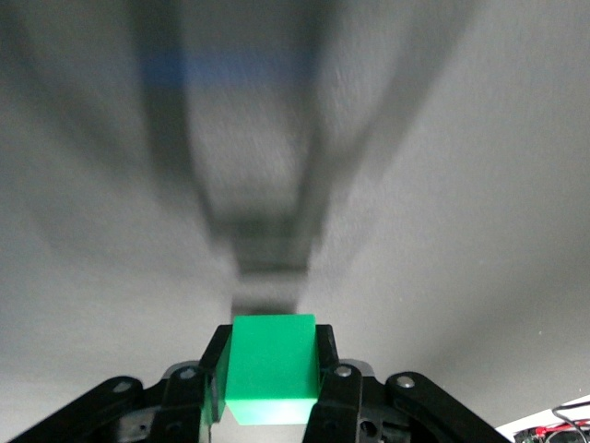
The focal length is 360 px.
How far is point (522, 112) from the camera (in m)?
0.115
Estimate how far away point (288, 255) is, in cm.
17.0
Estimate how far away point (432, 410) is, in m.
0.096
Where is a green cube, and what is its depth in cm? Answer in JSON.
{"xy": [271, 368], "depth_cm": 13.1}
